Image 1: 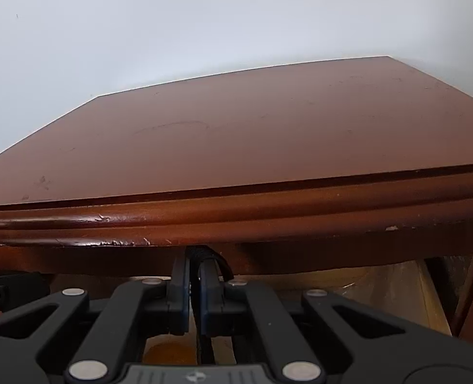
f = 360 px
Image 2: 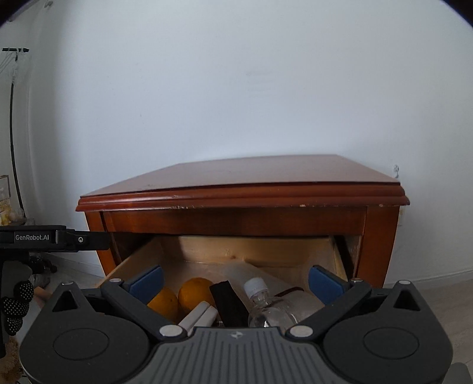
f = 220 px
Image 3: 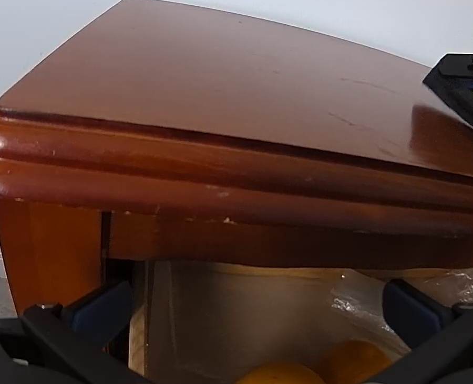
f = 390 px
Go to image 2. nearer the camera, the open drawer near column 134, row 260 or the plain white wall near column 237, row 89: open drawer
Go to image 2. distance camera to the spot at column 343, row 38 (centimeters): 44
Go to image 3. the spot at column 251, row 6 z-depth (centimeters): 46
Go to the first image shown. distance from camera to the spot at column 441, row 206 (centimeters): 16
